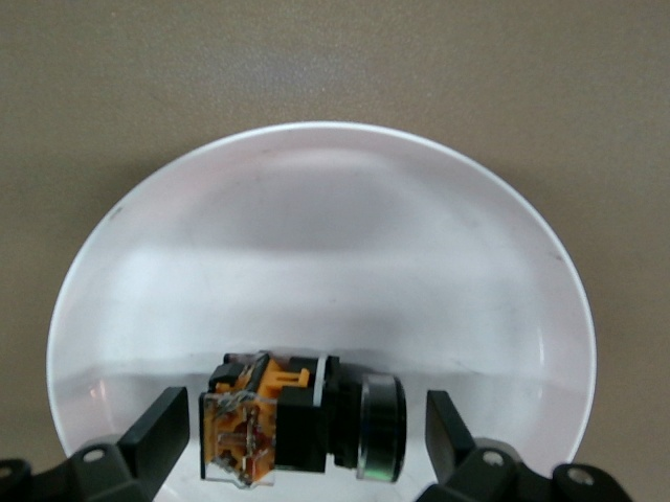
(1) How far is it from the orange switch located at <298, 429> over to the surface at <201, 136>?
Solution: 10.0 centimeters.
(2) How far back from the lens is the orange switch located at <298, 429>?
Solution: 12.7 centimeters.
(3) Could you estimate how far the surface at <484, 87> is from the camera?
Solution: 13.3 centimeters.
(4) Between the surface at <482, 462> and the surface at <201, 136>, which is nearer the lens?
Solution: The surface at <482, 462>.
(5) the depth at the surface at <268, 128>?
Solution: 11.6 centimeters.
